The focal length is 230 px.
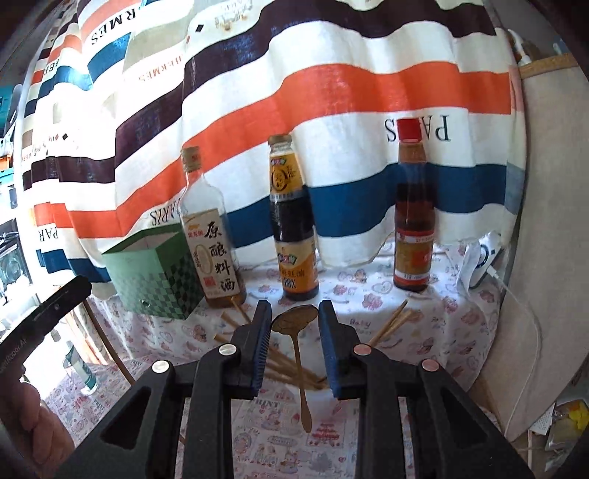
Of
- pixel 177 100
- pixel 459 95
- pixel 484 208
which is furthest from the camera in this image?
pixel 177 100

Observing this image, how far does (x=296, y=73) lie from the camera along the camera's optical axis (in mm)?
200

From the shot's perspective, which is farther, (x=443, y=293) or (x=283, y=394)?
(x=283, y=394)

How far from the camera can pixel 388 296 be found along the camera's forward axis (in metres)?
0.32

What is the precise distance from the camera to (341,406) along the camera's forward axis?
29.1 cm

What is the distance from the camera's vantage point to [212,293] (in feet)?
1.13

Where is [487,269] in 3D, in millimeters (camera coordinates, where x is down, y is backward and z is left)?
(34, -259, -303)

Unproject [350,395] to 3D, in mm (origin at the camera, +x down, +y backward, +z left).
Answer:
(49, -63, -19)

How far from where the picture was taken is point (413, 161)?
10.20 inches

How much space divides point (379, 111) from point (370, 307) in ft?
0.91

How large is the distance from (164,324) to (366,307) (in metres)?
0.37

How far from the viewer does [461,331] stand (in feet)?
0.91

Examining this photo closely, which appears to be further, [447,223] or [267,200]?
[267,200]

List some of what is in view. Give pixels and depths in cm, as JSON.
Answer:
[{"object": "brass spoon", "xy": [296, 324], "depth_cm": 13.3}, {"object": "white charger", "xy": [482, 258], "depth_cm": 27.4}]

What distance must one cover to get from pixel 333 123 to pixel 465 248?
0.29 meters

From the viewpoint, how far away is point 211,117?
0.905ft

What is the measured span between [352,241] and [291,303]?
0.463ft

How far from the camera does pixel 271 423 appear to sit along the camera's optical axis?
27.7 cm
